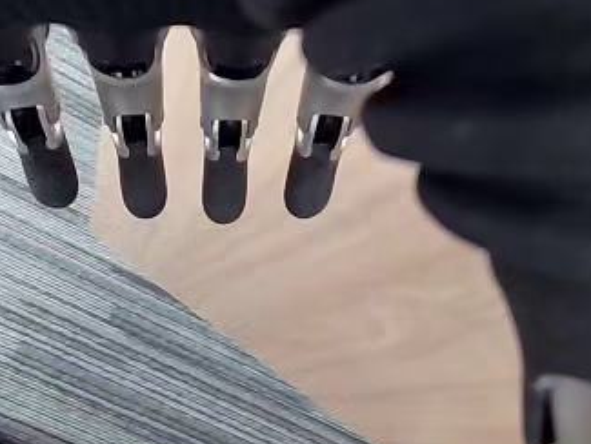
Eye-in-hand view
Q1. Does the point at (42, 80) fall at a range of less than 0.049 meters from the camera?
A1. No

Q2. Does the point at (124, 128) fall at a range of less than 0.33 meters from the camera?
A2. Yes

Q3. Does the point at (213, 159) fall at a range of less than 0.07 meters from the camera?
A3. No

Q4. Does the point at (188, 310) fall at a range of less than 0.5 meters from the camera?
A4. No

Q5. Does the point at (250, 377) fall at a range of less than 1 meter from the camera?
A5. Yes

